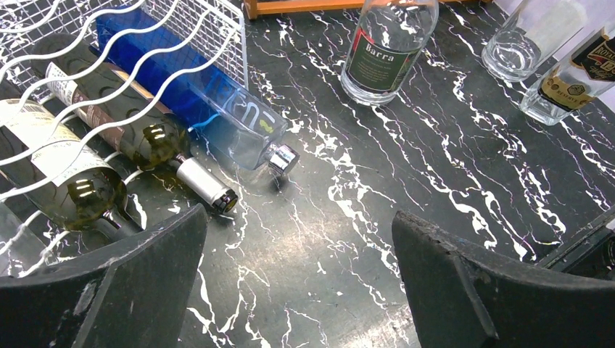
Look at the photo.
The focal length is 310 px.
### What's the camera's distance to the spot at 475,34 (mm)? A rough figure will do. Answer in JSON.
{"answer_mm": 587}

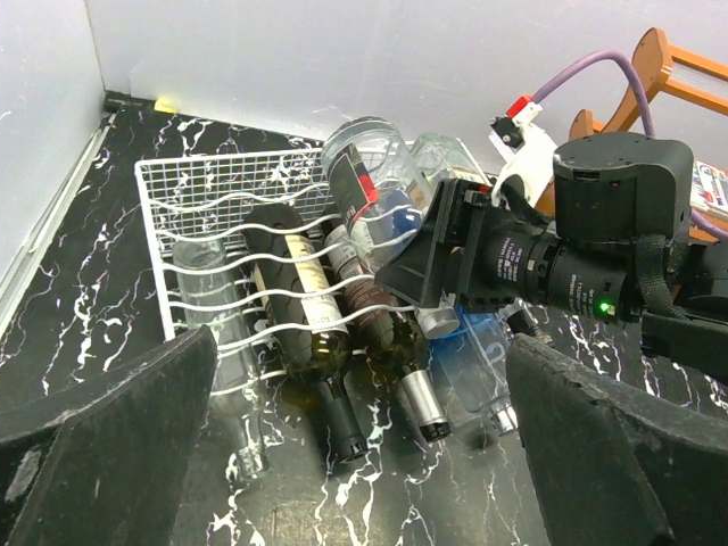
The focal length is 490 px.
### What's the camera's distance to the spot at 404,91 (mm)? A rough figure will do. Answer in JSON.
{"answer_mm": 741}

